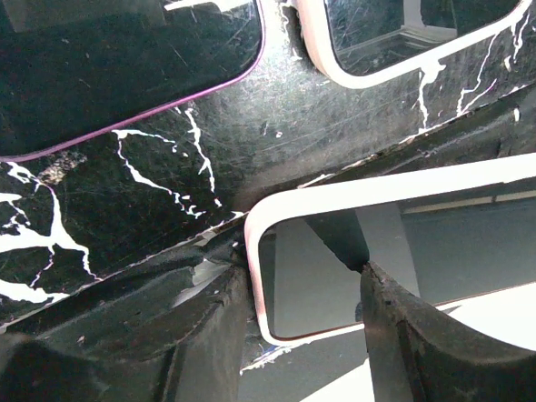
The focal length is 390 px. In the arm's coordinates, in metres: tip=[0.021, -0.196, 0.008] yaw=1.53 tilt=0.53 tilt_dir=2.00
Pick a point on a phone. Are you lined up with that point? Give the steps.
Phone: pixel (467, 227)
Going straight down, the gripper lands at: (305, 268)
Gap right in the picture ≈ 0.056 m
Gap up in the picture ≈ 0.014 m
Picture right, in the arm's axes = (cos(yaw), sin(yaw)) = (cos(1.53), sin(1.53)) = (0.041, 0.999)
Picture up, in the arm's axes = (-sin(yaw), cos(yaw)) = (-0.999, 0.041)
Move = gap right · picture right + gap up · picture up = 0.056 · (0.041, 0.999) + 0.014 · (-0.999, 0.041) = (-0.012, 0.057) m
Target = tip + move = (0.021, -0.196) + (-0.012, 0.057) = (0.009, -0.139) m
Distance to move = √((-0.012)² + 0.057²) = 0.058 m
Lined up (within 0.02 m)? 0.058 ≥ 0.02, so no
